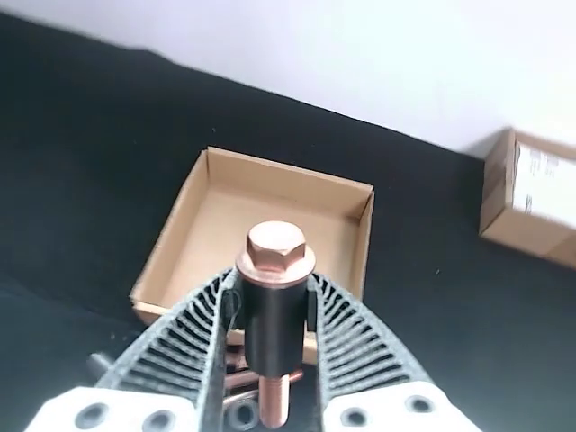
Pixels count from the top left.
the point at (402,325) vs the point at (346,94) farther: The point at (346,94).
depth at the point at (178,17): 17.3 in.
distance the point at (52,116) to the point at (346,94): 12.2 in.
straight-line distance the point at (402,325) to the point at (303,105): 10.6 in.
closer to viewer the point at (377,393) vs the point at (303,105): The point at (377,393).
est. distance the point at (377,393) to the point at (260,309): 1.8 in.
the point at (260,309) range from camera: 4.6 in.
